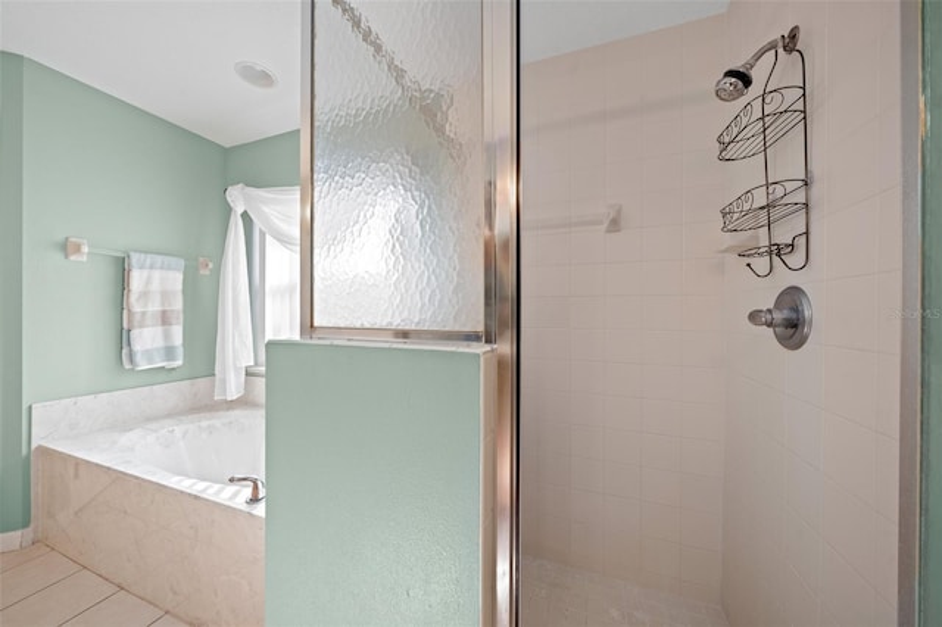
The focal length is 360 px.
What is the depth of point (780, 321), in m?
0.96
